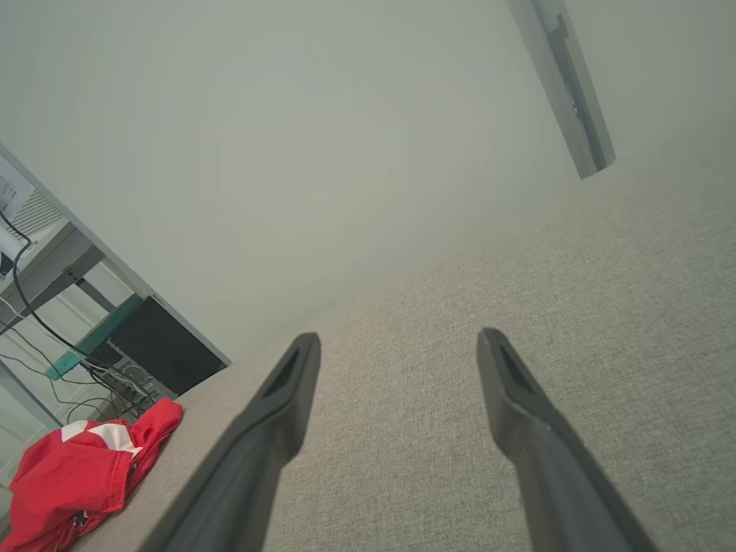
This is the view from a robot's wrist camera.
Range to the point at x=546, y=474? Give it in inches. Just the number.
2.5
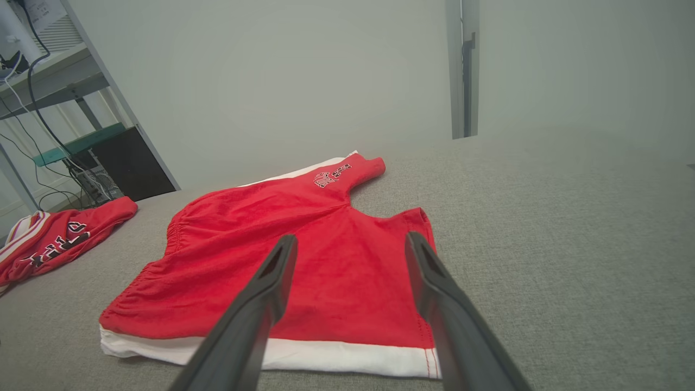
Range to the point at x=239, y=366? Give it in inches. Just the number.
2.4
